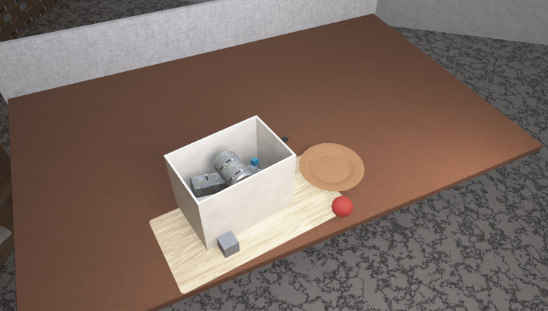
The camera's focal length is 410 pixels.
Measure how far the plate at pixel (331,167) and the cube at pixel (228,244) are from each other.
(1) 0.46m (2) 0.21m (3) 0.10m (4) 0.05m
1
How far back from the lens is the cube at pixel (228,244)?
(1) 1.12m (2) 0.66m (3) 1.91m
1
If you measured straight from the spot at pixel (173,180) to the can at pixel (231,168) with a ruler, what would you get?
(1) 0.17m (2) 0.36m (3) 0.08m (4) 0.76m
1
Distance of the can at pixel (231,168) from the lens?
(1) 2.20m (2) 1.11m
2
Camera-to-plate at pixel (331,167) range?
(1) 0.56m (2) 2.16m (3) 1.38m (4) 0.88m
3
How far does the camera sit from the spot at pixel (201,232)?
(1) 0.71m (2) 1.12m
2
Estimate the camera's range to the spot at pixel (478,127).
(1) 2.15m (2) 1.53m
2
